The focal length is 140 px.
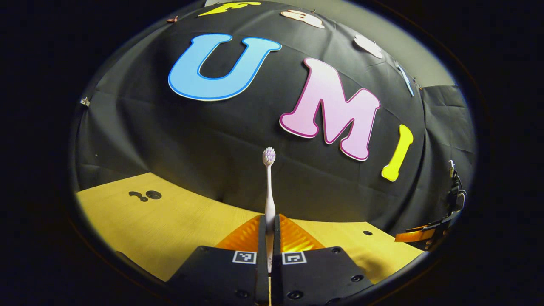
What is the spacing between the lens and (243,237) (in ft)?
0.29

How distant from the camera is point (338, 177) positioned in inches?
16.28

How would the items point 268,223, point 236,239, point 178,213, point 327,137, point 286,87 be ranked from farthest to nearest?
1. point 327,137
2. point 286,87
3. point 178,213
4. point 268,223
5. point 236,239

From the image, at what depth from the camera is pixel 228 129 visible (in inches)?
13.61

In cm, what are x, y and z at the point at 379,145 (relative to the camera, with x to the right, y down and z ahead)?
(42.8, -5.0, 40.8)

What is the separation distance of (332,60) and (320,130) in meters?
0.30

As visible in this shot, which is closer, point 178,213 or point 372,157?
point 178,213

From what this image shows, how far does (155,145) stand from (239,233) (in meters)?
0.43

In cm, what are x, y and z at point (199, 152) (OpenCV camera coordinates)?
(-20.8, -1.3, 35.7)

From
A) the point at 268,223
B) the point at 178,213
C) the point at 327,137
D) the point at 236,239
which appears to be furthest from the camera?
the point at 327,137

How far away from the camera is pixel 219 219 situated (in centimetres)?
32.6

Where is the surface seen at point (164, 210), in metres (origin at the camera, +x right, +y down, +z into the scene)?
(-0.275, 0.158, 0.246)

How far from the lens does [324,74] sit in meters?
0.33

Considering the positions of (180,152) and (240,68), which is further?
(180,152)

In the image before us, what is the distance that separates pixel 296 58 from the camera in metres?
0.31

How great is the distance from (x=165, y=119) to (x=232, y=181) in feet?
1.02

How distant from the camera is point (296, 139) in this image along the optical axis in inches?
14.57

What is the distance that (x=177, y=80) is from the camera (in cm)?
26.8

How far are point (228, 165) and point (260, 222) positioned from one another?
28.4 centimetres

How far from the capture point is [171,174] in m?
0.37

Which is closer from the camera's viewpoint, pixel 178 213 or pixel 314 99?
pixel 178 213

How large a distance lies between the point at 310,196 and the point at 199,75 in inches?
21.49

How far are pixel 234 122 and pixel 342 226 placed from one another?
1.971 feet
